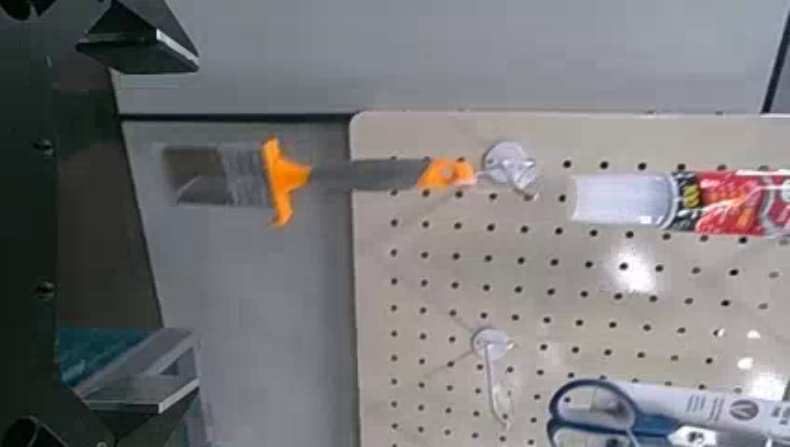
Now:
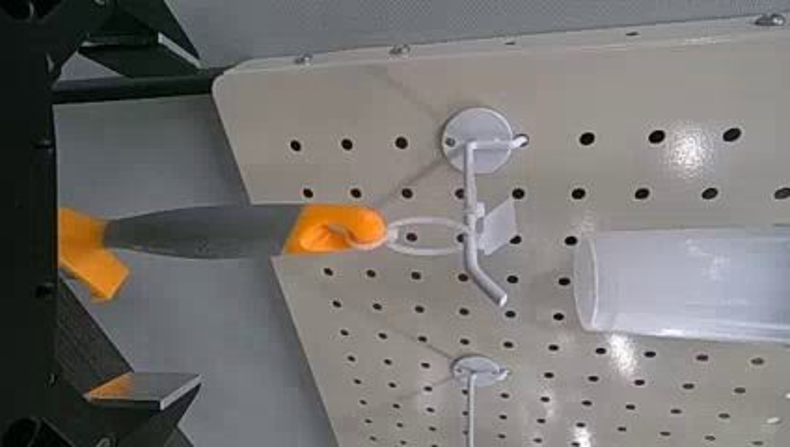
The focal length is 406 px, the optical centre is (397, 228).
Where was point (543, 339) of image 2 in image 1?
[539, 312]
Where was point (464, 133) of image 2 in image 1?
[500, 156]
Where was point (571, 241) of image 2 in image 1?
[559, 232]
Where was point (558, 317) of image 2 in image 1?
[550, 292]
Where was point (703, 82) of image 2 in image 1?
[625, 137]
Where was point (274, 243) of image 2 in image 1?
[410, 179]
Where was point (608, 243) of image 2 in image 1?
[583, 178]
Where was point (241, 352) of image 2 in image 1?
[286, 347]
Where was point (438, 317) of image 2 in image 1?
[467, 293]
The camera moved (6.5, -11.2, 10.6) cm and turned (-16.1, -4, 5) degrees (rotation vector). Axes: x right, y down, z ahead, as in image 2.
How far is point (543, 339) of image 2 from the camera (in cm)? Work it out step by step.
Match in image 1: (539, 312)
Lens distortion: small
Corrected for the turn = (539, 312) rotated by (16.1, 4, -5) degrees = (571, 183)
Disparity in y = 183 - 339 = -156 px
Pixels from centre = 183 - 228 = -45 px
Depth = (focal length * move down - pixels from centre * move ahead) / disparity = (406 * (-11.2) - (-45) * 10.6) / (-156) = (-4547.2 - (-477)) / (-156) = -4070.2 / (-156) = 26.1 cm
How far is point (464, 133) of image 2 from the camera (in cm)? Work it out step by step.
Match in image 1: (500, 156)
Lens distortion: small
Corrected for the turn = (500, 156) rotated by (16.1, 4, -5) degrees = (530, 14)
Disparity in y = 14 - 133 = -119 px
Pixels from centre = 14 - 228 = -214 px
Depth = (focal length * move down - pixels from centre * move ahead) / disparity = (406 * (-11.2) - (-214) * 10.6) / (-119) = (-4547.2 - (-2268.4)) / (-119) = -2278.8 / (-119) = 19.1 cm
